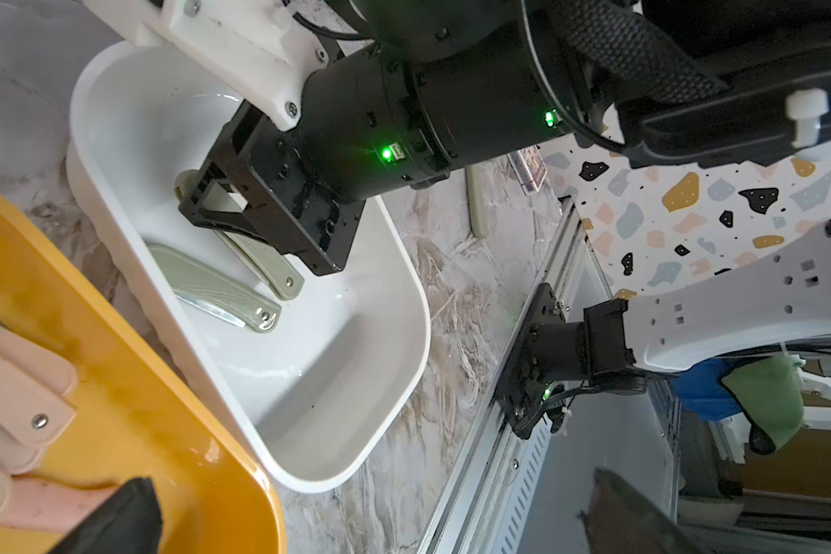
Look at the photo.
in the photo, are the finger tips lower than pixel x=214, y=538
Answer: No.
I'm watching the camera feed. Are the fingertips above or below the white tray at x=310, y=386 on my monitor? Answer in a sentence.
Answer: In the photo, the fingertips are below the white tray at x=310, y=386.
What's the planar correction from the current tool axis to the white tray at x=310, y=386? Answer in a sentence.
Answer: The gripper should go 4.5 cm left and 14.6 cm down.
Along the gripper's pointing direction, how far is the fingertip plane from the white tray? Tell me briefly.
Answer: Roughly 18.3 cm ahead of the tips.
